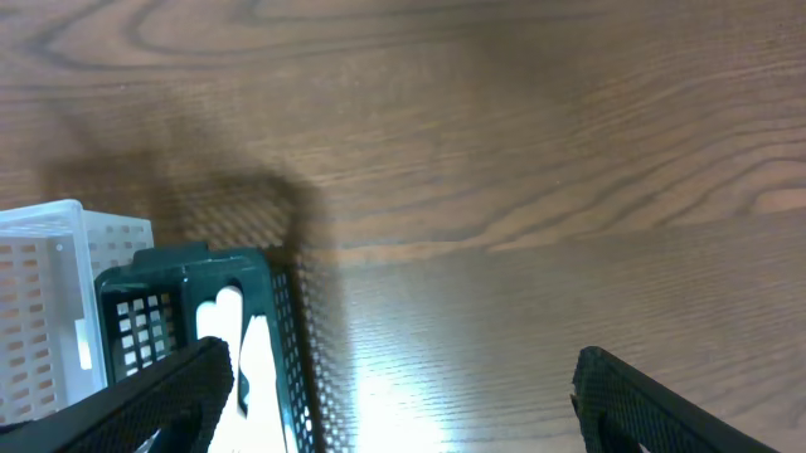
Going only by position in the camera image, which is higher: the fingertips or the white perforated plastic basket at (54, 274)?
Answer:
the white perforated plastic basket at (54, 274)
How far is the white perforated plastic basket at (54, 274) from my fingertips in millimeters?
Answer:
418
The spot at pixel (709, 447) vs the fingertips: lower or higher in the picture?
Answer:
lower
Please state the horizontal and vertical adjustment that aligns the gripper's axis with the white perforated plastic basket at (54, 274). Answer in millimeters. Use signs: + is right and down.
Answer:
(-316, 124)
